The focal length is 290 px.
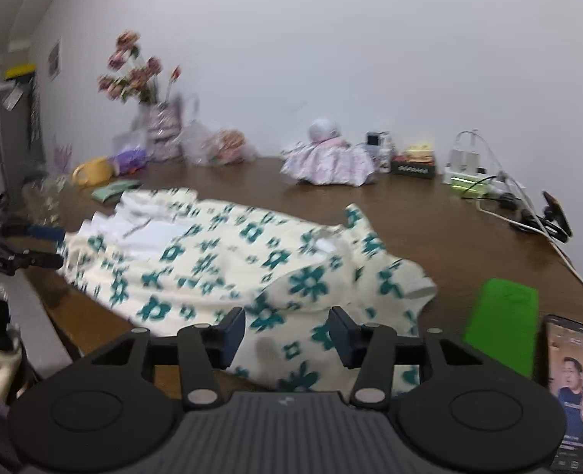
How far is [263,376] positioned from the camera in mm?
167

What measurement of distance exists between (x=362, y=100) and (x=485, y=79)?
0.36 meters

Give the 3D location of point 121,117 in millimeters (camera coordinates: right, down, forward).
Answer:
(-938, -670, 1286)

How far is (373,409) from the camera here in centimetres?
5.2

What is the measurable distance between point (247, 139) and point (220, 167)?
8.13 inches

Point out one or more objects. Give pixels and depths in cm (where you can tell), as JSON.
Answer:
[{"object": "lit phone", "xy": [567, 386]}, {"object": "doll", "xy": [325, 160], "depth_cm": 59.1}, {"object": "vase", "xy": [161, 133], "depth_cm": 102.7}]

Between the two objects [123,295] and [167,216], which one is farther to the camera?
[167,216]

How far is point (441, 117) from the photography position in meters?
0.64

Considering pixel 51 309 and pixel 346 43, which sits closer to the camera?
pixel 51 309

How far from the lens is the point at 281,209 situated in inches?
18.35

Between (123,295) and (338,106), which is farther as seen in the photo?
(338,106)

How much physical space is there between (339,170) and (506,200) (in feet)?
1.19

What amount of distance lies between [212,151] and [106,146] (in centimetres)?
111.6

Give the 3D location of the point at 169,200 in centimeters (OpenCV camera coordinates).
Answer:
(-20.4, -6.2, 44.7)

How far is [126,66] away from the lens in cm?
96.7

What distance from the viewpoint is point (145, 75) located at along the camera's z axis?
86.3 cm

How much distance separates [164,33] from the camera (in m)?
0.93

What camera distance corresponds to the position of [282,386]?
0.16 meters
